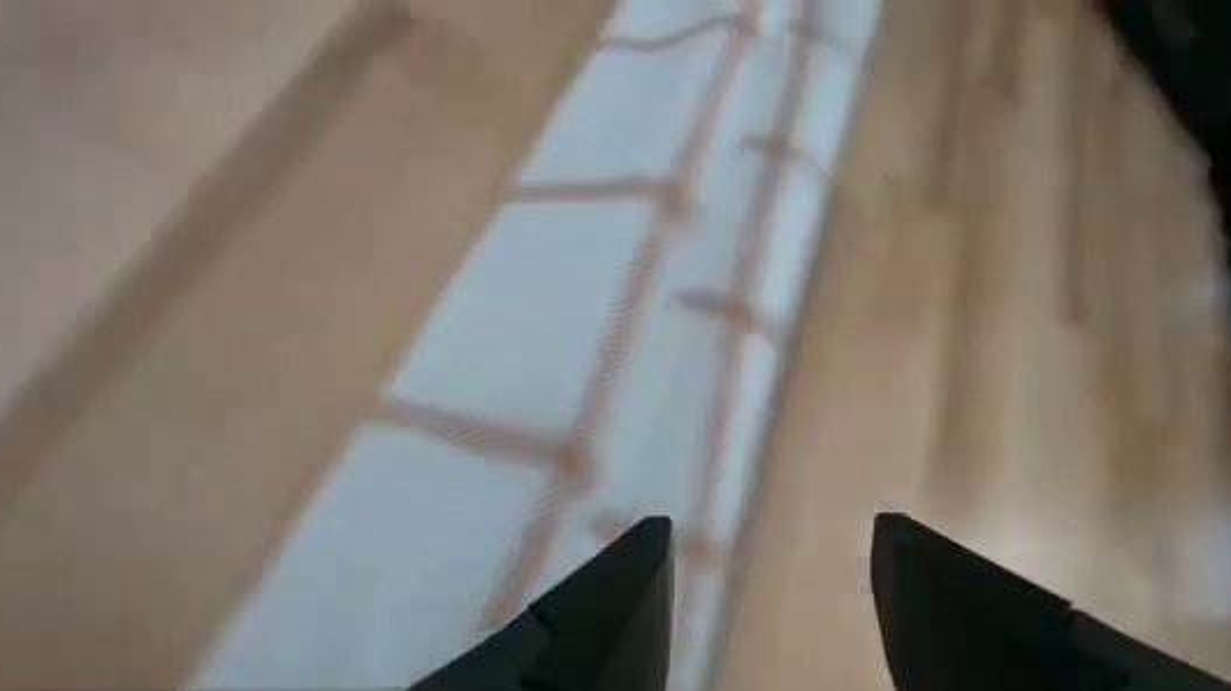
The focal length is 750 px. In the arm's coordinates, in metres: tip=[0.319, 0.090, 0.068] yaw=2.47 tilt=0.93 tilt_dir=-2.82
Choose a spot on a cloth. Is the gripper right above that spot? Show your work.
Cloth: at (592, 348)
Spot straight below the gripper: (545, 621)
Gap right in the picture ≈ 0.000 m
Gap up in the picture ≈ 0.065 m
Picture right, in the arm's axes = (cos(yaw), sin(yaw)) = (cos(2.47), sin(2.47)) = (-0.783, 0.622)
Picture up, in the arm's axes = (-sin(yaw), cos(yaw)) = (-0.622, -0.783)
Move = gap right × picture right + gap up × picture up = 0.000 × (-0.783, 0.622) + 0.065 × (-0.622, -0.783) = (-0.040, -0.051) m
Target = tip + move = (0.319, 0.090) + (-0.040, -0.051) = (0.279, 0.039) m
Length of the move = √((-0.040)² + (-0.051)²) = 0.065 m
Lined up (within 0.02 m)? 0.065 ≥ 0.02, so no
